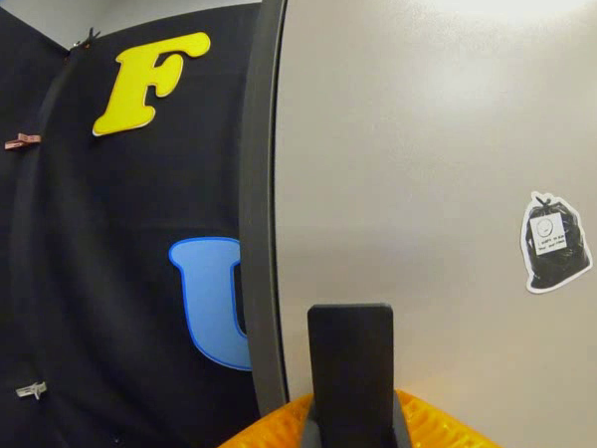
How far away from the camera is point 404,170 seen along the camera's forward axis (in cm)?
14.3

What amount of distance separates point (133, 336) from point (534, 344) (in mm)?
690

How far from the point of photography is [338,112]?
0.488 ft

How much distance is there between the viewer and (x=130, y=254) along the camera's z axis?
24.49 inches

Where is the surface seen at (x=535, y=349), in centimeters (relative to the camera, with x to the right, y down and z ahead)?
(11.7, 7.1, 12.0)

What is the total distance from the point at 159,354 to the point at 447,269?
63.7 centimetres

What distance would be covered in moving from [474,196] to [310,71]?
10.9cm

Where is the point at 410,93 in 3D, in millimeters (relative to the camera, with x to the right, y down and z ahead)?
(53, -77, 146)

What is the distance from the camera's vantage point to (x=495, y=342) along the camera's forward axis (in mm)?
125

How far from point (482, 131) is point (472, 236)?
0.202 ft

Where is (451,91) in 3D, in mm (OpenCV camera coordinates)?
(74, -81, 143)

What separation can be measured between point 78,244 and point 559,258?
799 mm

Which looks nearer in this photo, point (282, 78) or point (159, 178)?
point (282, 78)

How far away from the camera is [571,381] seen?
0.375 feet

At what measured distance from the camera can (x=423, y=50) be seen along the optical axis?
14.7 cm

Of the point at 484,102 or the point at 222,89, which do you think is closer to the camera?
the point at 484,102

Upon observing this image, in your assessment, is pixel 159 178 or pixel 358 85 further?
pixel 159 178

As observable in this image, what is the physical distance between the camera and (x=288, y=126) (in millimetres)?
150

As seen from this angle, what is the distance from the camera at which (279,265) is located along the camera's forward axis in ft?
0.471

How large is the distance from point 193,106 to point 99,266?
0.441 meters

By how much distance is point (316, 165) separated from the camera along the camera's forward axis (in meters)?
0.147
